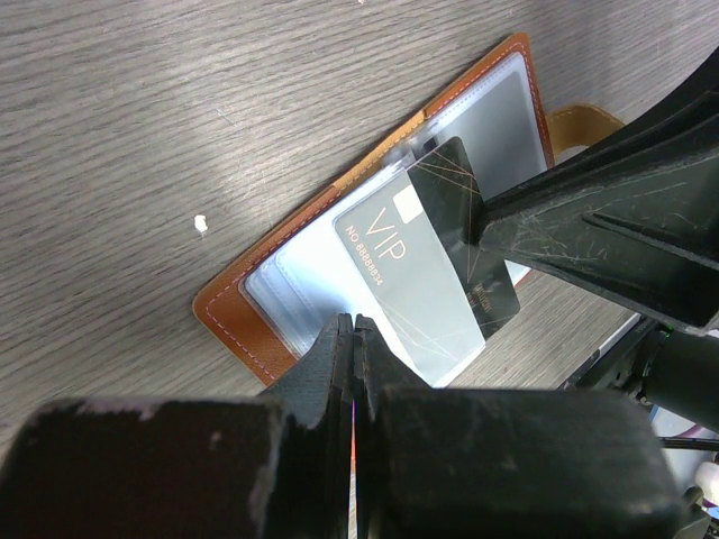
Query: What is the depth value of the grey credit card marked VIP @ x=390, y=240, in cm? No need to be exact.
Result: Approximately 15 centimetres.
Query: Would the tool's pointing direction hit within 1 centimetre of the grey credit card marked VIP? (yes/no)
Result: No
